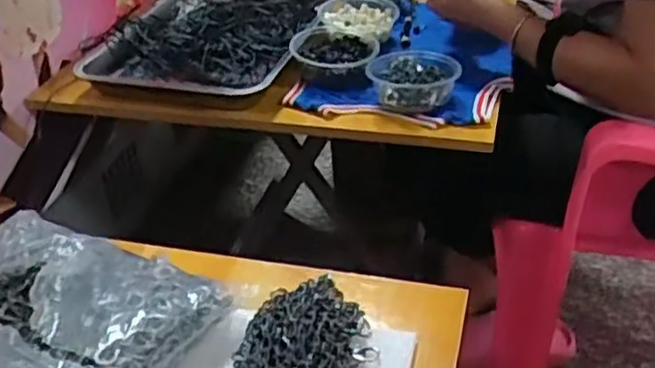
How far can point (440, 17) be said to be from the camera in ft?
3.057

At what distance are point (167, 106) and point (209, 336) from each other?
1.297 feet

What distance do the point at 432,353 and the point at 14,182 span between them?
64.5 cm

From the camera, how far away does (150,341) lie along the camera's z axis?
52.5 cm

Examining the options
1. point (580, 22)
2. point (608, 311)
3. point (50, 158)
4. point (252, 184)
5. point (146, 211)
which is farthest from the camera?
point (252, 184)

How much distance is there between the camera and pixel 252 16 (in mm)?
1038

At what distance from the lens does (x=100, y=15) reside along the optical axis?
1024 millimetres

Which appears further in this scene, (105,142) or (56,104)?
(105,142)

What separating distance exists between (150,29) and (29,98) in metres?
0.187

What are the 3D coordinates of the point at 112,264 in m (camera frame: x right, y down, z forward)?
(-0.179, 0.067, 0.604)

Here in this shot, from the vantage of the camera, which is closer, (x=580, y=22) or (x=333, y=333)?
(x=333, y=333)

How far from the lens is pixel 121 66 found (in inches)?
37.30

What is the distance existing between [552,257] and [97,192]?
0.771 m

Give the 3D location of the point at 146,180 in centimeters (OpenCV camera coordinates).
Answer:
(-33.5, -0.7, 133.1)

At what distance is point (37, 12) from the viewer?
36.60 inches

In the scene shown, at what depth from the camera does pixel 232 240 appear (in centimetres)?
146.2

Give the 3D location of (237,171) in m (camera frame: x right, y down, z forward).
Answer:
(-0.186, -0.026, 1.475)

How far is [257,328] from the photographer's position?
0.566 meters

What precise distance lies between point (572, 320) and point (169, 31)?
79.6 centimetres

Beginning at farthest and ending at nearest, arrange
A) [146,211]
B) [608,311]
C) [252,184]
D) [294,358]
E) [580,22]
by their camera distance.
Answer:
[252,184]
[146,211]
[608,311]
[580,22]
[294,358]

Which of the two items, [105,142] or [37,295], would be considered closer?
[37,295]

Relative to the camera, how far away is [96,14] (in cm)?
101.8

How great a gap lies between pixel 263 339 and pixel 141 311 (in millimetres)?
94
